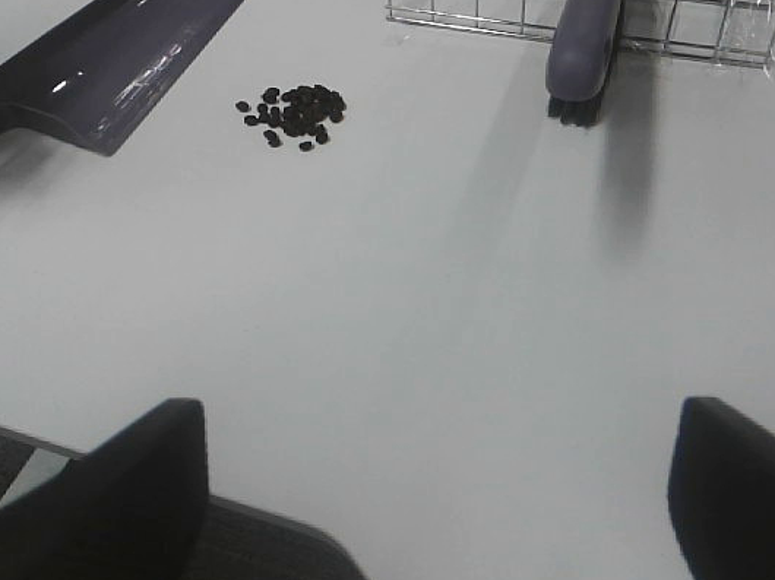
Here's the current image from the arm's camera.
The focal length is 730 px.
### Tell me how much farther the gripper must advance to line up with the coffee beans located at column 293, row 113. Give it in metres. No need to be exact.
0.43 metres

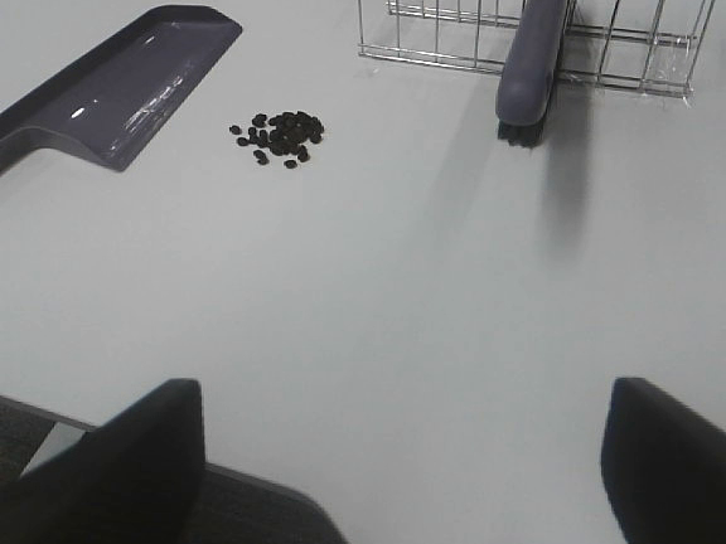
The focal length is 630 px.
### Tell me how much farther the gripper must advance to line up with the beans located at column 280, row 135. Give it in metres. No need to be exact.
0.43 metres

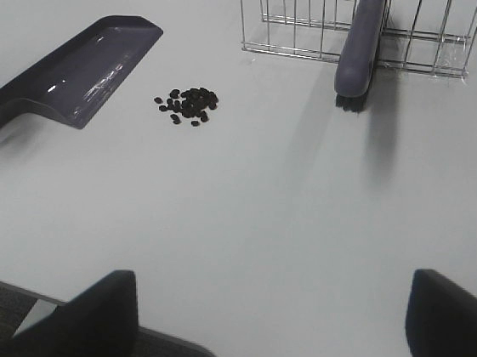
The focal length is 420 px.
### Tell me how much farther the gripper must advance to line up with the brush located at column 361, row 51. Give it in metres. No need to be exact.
0.27 metres

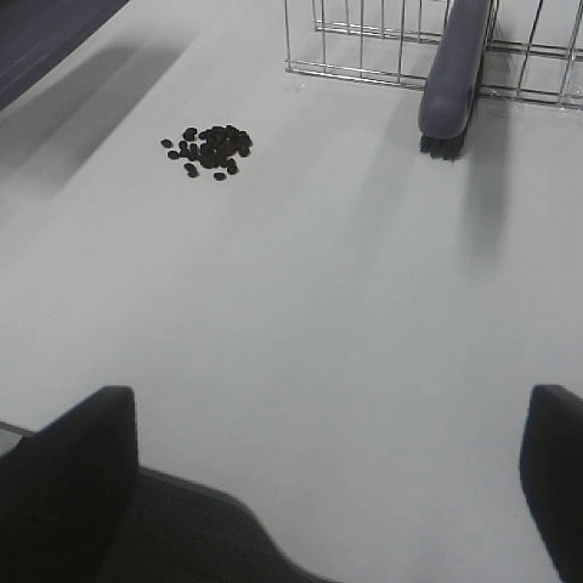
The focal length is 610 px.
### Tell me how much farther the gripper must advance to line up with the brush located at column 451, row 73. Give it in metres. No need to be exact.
0.27 metres

